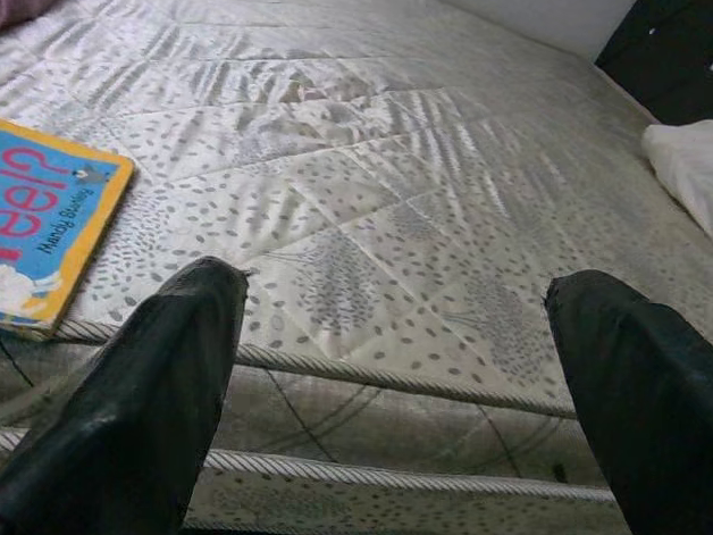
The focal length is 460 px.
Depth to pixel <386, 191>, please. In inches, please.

17.8

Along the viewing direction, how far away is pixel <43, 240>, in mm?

265

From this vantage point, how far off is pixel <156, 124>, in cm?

39.9

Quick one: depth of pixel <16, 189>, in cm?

28.3

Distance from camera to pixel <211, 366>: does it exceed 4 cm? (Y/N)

Y.

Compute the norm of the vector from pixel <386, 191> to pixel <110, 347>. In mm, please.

403

